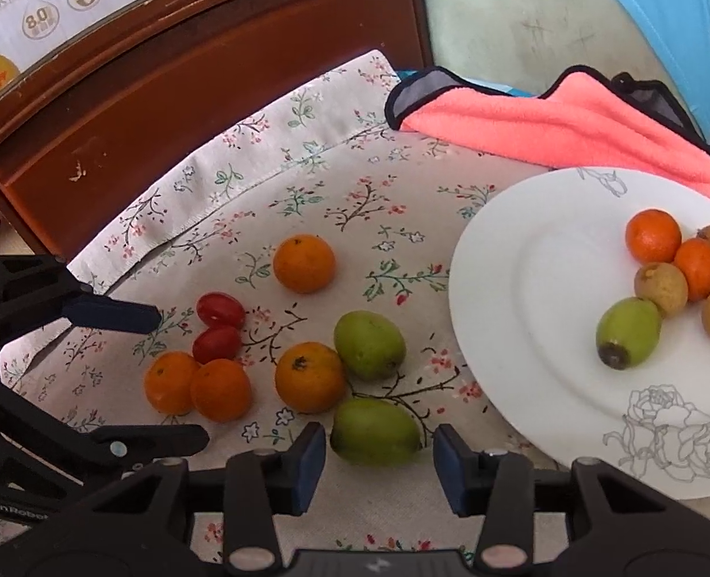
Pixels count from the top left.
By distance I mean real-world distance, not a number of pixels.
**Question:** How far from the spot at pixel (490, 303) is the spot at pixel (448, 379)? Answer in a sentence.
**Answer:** From the spot at pixel (448, 379) to the spot at pixel (490, 303) it is 0.041 m.

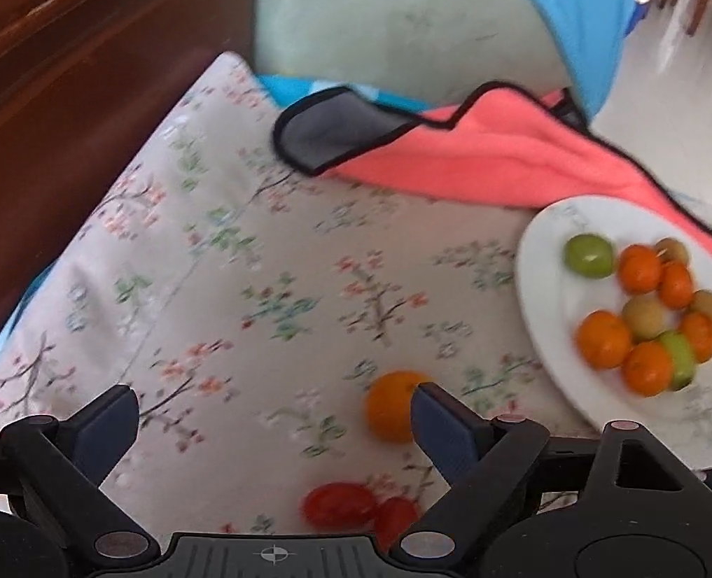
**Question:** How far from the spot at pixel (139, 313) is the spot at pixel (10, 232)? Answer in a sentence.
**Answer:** From the spot at pixel (10, 232) to the spot at pixel (139, 313) it is 0.079 m.

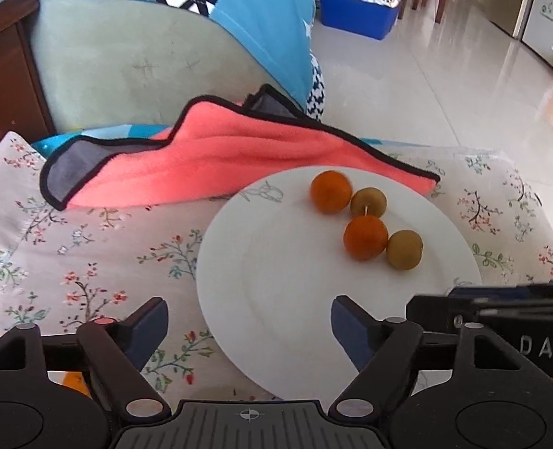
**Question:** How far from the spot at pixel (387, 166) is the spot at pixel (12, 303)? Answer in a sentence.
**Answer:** From the spot at pixel (12, 303) to the spot at pixel (387, 166) it is 0.333 m.

